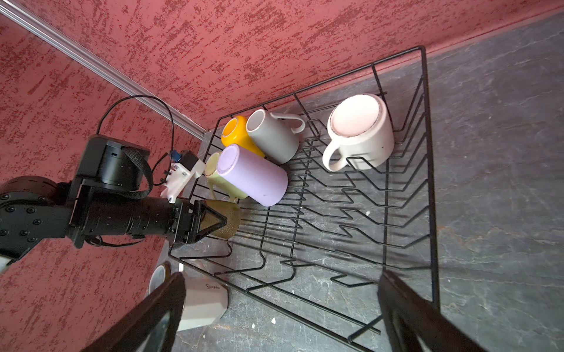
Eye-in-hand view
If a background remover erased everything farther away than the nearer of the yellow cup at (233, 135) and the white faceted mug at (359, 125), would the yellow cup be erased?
Yes.
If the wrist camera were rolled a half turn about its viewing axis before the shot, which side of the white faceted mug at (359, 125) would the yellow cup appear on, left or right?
Right.
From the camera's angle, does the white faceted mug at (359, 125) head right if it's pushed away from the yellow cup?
Yes.
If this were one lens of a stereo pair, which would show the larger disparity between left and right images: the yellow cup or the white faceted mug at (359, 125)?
The white faceted mug.
